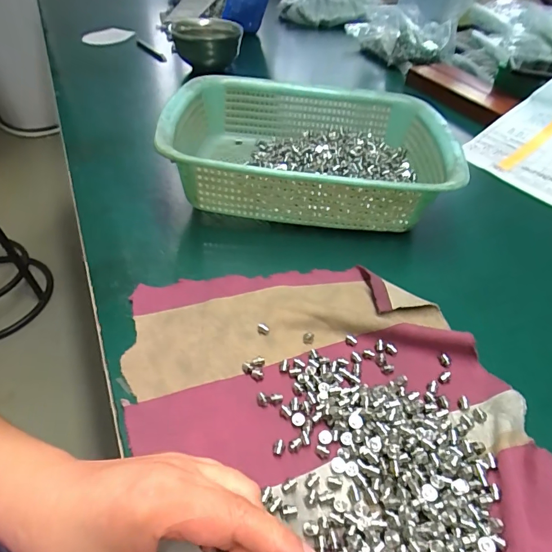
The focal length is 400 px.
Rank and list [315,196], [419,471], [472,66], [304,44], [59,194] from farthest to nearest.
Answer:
[59,194]
[304,44]
[472,66]
[315,196]
[419,471]

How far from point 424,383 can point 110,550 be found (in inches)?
8.49

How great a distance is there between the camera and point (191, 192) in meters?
0.40

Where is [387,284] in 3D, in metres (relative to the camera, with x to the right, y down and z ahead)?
(0.096, 0.007, 0.345)

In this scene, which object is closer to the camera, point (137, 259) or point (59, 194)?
point (137, 259)

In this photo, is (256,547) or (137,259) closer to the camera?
(256,547)

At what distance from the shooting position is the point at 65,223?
218.5 cm

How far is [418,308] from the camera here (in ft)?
1.09

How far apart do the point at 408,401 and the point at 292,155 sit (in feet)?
0.97

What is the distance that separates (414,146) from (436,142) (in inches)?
2.18

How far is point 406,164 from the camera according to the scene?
463 millimetres

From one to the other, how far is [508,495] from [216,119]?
0.47 m

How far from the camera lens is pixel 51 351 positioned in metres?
2.14

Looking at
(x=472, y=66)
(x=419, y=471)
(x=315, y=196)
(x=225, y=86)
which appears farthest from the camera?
(x=472, y=66)

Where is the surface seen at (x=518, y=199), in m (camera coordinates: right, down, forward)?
(0.257, -0.081, 0.429)

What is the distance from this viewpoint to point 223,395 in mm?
283

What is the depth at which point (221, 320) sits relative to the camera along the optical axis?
32.9 centimetres

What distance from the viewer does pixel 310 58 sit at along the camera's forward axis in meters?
0.92

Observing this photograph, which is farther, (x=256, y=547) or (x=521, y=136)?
(x=521, y=136)

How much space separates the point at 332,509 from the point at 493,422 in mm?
126

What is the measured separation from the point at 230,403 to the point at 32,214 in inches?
93.56

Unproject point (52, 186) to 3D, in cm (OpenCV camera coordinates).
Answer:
(-120.4, -48.3, 217.3)

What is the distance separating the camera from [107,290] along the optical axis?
0.35 metres
